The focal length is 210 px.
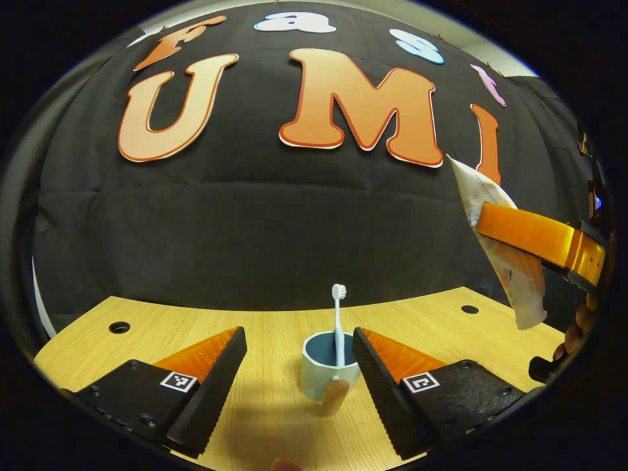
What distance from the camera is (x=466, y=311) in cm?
43.0

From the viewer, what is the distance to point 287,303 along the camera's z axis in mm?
471

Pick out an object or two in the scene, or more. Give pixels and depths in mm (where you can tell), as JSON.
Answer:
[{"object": "pale cup", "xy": [328, 373], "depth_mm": 186}, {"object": "wooden table", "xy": [263, 334], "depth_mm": 378}, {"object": "toothpaste", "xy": [505, 261]}, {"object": "white toothbrush", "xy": [338, 320], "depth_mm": 269}]

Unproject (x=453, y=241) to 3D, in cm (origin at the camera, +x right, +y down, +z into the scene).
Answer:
(39.7, 1.4, 49.8)

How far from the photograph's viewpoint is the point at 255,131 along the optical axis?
0.347m

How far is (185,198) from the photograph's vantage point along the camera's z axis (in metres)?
0.362

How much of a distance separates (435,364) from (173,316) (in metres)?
0.525

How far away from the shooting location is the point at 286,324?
425 millimetres

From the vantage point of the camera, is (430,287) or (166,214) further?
(430,287)

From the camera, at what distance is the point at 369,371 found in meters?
0.098

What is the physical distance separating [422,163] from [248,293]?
1.740 ft

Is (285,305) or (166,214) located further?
(285,305)

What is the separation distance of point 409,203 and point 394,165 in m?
0.104

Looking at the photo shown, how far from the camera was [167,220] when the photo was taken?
36.7 centimetres

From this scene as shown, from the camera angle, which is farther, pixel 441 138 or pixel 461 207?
pixel 461 207

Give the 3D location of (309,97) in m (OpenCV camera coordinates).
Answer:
(-0.001, -0.321, 0.340)

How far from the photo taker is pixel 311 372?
0.197m

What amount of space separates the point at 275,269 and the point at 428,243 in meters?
0.388
